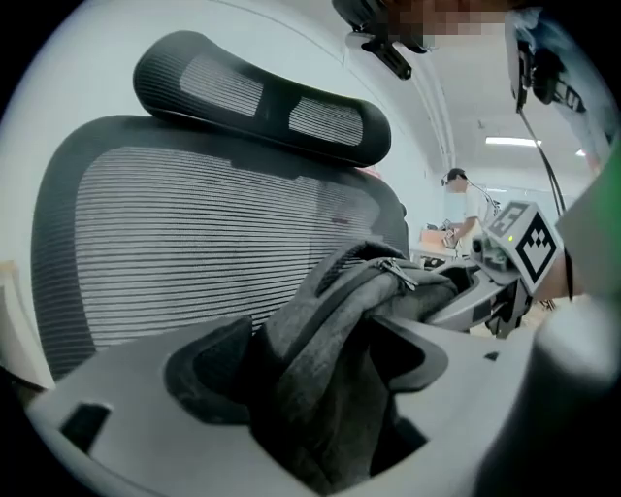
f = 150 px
Q1. In three-dimensional space, how far apart are the chair at pixel 194,243 and the point at 329,188?
A: 269 millimetres
B: 177 millimetres
A1. B

Q2. Q: distance between the point at 214,231 and the point at 181,208?
A: 145 millimetres
B: 76 millimetres
C: 40 millimetres
A2. C

Q3. the point at 214,231 vs the point at 392,173, which is further away
A: the point at 392,173
B: the point at 214,231
A3. A

Q4. I need to know: is the point at 309,132 over 400 millimetres from the camera?
A: Yes
B: No
A4. B

Q5. Check whether the distance from the camera to the point at 388,173 exceeds 2000 millimetres.
A: No
B: Yes
A5. A

